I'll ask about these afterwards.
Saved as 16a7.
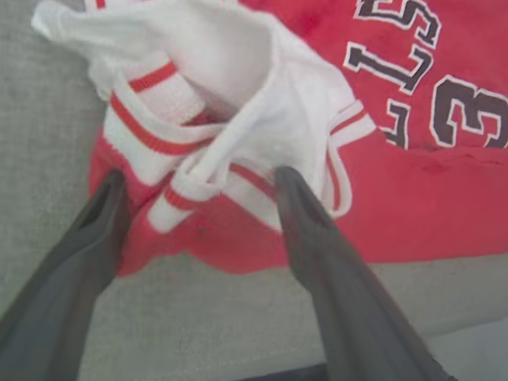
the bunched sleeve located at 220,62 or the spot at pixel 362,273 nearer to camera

spot at pixel 362,273

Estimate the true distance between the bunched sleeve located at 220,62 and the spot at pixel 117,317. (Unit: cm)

10.8

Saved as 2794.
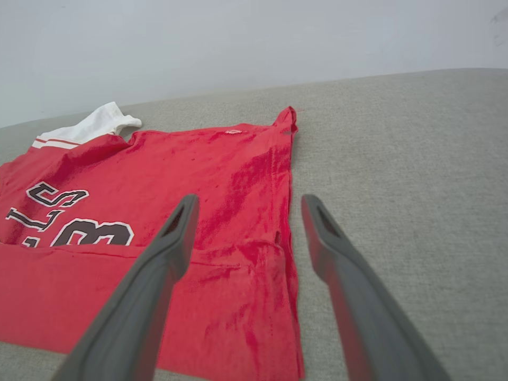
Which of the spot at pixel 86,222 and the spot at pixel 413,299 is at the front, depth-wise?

spot at pixel 413,299

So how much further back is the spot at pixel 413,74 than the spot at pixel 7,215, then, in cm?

12.5

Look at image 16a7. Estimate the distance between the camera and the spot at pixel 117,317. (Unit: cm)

14.7

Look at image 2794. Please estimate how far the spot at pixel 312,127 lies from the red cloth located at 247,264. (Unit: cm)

18.5

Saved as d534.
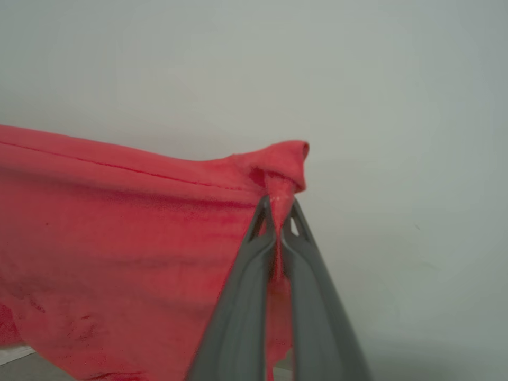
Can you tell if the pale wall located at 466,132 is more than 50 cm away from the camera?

No

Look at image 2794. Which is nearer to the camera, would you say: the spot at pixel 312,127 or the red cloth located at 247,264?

red cloth located at 247,264

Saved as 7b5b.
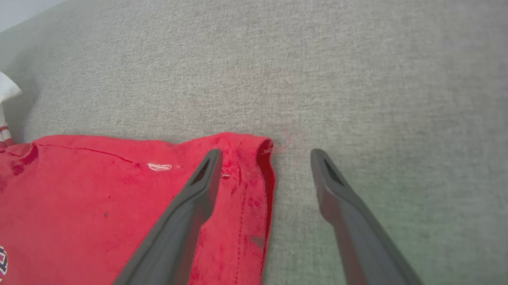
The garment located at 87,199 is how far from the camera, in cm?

16.6

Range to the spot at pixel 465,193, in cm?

9.5

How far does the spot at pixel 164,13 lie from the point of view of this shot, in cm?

20.7

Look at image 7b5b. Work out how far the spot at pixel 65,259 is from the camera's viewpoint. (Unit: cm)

16.0

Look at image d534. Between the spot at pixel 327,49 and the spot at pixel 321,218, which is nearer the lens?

spot at pixel 327,49

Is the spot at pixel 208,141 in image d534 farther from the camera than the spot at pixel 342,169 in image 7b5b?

Yes

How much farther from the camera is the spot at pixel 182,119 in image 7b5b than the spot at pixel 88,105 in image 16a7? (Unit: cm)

2.5

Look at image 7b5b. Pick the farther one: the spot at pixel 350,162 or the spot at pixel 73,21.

spot at pixel 73,21

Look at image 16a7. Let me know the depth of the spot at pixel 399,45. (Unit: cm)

20.0

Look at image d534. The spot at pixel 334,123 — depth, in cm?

24.8

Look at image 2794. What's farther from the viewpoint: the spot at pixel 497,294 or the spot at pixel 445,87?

spot at pixel 445,87

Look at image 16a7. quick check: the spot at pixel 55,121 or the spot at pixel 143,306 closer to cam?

spot at pixel 55,121

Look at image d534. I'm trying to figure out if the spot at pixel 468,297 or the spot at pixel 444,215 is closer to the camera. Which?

spot at pixel 444,215

